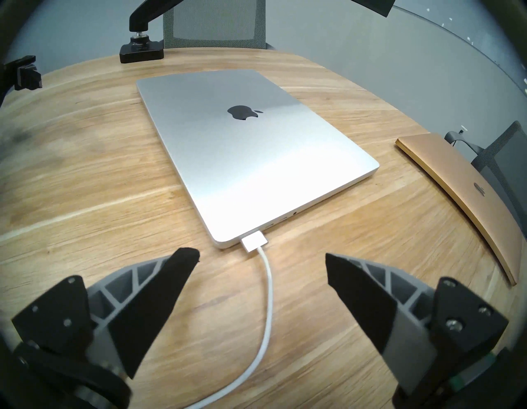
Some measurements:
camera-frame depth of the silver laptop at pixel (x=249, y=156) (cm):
20
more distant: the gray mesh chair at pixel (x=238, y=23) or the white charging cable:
gray mesh chair
